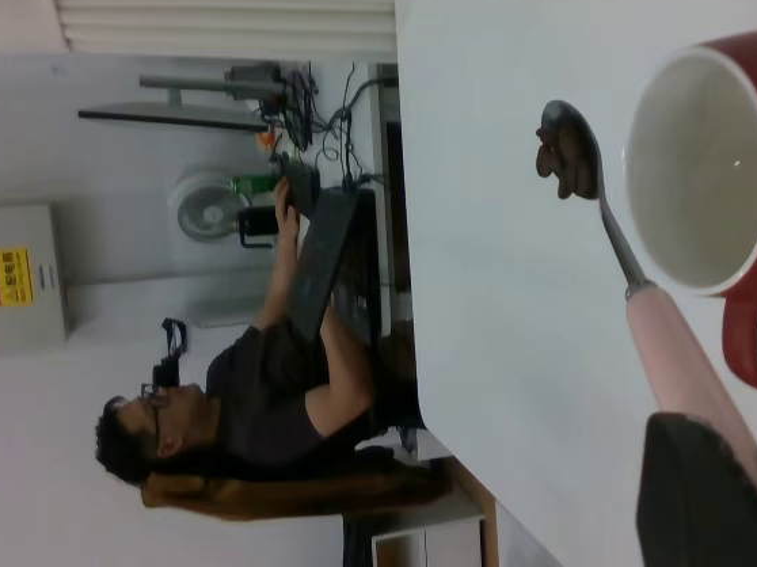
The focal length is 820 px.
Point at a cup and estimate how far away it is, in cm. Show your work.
Location: (737, 152)
Endpoints: (737, 35), (737, 375)
Size in the image = 375 - 35 = 340 px
Actual size ~ 10.7 cm
Depth = focal length * actual size / size in the image = 820 * 10.7 / 340 = 25.8 cm
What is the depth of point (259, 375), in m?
1.720
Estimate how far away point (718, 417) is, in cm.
12.7
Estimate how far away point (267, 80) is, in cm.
212.0
